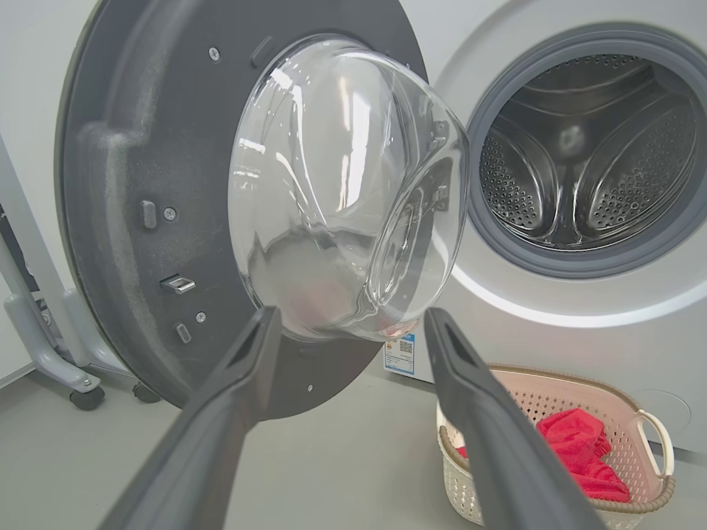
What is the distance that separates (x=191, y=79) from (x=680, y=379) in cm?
63.2

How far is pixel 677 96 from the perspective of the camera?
38.2 cm

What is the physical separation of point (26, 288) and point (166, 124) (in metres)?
0.772

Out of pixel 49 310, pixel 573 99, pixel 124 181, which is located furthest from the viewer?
pixel 49 310

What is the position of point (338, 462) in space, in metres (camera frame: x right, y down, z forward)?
(-0.021, 0.289, 0.509)

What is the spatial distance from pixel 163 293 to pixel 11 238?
2.387 ft

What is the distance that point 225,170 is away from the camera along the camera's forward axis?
0.638 feet

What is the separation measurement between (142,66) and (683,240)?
0.549 metres

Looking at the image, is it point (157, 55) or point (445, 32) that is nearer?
point (157, 55)

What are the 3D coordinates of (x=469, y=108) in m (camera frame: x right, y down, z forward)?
(0.151, -0.203, 0.470)

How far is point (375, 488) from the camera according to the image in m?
0.479

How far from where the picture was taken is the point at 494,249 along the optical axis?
518mm

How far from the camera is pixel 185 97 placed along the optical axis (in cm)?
17.2

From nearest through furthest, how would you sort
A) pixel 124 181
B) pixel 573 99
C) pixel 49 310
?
pixel 124 181, pixel 573 99, pixel 49 310

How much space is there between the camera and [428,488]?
483 millimetres

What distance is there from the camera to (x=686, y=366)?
44.0 centimetres

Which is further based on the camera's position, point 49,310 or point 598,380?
point 49,310

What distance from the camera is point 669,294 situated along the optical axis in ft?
1.431

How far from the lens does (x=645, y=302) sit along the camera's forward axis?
1.484 feet

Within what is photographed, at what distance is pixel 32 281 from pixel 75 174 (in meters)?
0.742

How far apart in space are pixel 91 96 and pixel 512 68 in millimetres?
450

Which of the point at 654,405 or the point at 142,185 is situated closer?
the point at 142,185

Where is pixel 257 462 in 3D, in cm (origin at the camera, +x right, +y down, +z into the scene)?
(-13.6, 28.2, 49.8)
